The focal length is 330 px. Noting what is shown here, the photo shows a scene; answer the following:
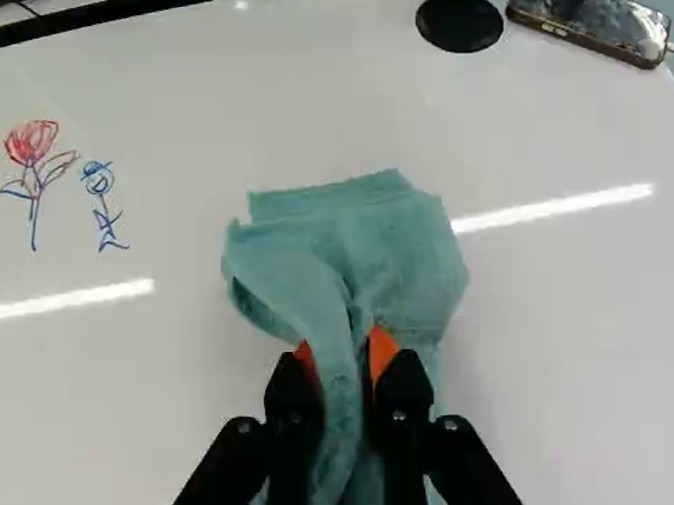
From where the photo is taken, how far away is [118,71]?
1.154 ft

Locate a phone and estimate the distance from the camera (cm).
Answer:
(590, 15), 34.8 cm

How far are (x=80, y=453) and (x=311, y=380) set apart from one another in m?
0.214

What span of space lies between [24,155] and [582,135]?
51.5 cm

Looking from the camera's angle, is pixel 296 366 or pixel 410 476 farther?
pixel 296 366

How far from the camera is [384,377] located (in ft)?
0.391

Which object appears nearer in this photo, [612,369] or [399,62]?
[612,369]

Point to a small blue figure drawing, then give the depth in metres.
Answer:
[100,188], 0.300 metres

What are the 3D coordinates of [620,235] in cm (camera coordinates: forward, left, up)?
(26.7, -23.4, 1.4)

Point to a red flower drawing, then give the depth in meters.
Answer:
(32,144), 0.320 meters

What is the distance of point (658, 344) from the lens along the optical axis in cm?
23.2

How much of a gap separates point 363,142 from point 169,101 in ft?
0.635

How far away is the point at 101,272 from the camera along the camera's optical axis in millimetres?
269

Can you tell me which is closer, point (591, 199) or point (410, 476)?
point (410, 476)

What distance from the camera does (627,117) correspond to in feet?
1.025

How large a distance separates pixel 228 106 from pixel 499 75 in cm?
26.5

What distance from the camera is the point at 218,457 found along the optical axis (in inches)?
4.17

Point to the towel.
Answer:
(352,251)

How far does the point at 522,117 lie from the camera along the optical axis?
31.6cm

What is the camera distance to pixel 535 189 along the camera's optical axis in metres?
0.286

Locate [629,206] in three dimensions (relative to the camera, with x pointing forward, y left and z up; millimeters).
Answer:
(277, -249, 39)
